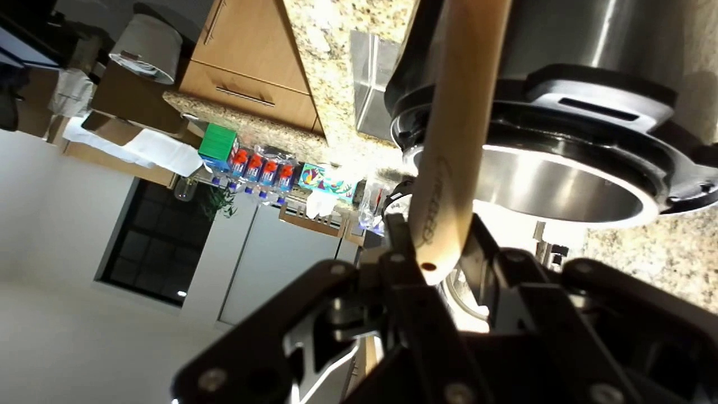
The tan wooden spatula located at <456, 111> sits 0.5 ft from the camera.
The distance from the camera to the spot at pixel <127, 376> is 14.8 ft.
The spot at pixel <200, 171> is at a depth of 15.9 ft.
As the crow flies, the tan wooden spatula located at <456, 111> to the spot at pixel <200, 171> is 16.7 ft.
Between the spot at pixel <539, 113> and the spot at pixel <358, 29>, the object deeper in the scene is the spot at pixel <358, 29>.
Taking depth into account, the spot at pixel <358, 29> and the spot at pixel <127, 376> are 17.0 ft apart.
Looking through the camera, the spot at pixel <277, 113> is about 4.4 ft away.
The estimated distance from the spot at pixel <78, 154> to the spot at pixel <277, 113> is 15.3 ft.
